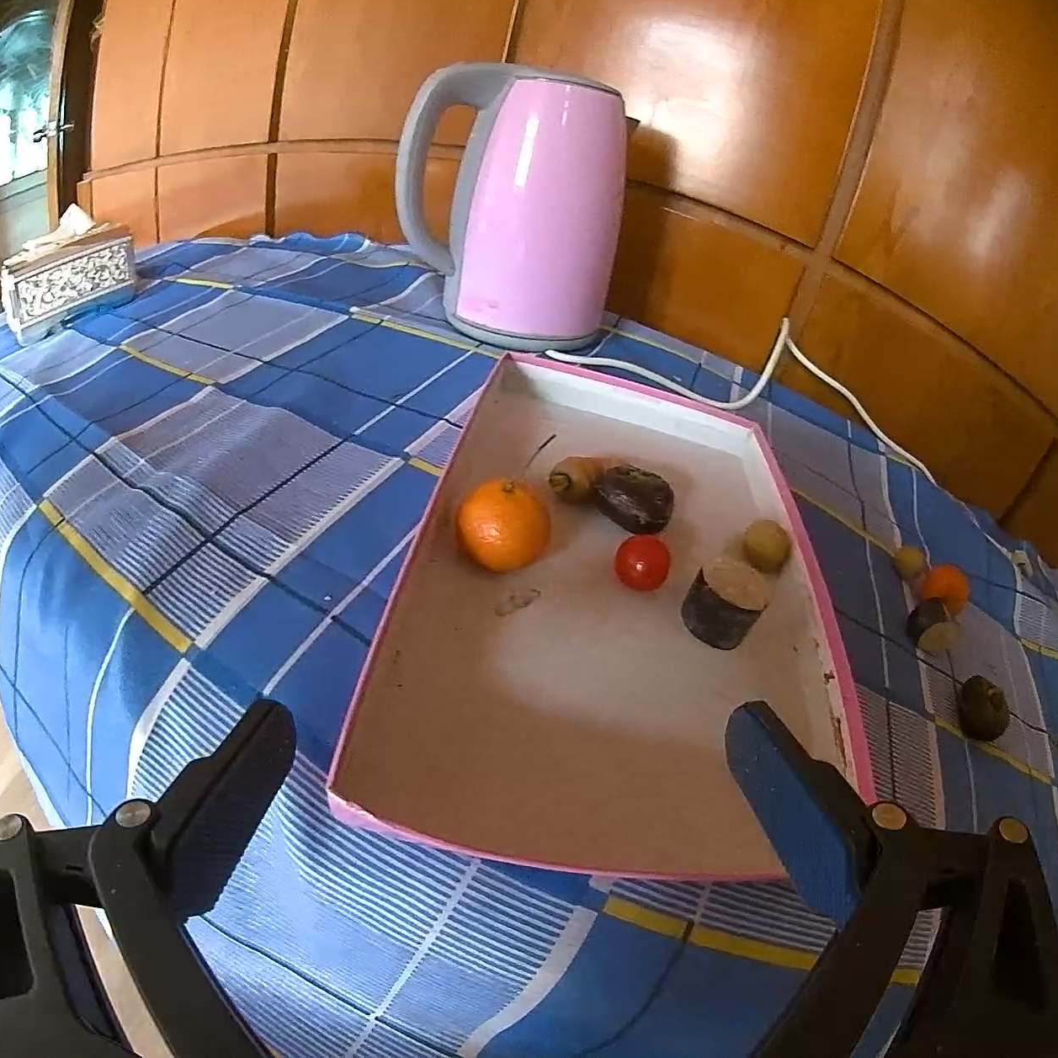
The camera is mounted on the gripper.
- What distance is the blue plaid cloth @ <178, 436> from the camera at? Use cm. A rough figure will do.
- Somewhere near 26 cm.
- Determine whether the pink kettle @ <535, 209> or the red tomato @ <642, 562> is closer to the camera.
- The red tomato is nearer the lens.
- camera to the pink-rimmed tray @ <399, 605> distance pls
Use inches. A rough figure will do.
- Estimated at 7 in.
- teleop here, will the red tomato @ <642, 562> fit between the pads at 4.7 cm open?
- Yes.
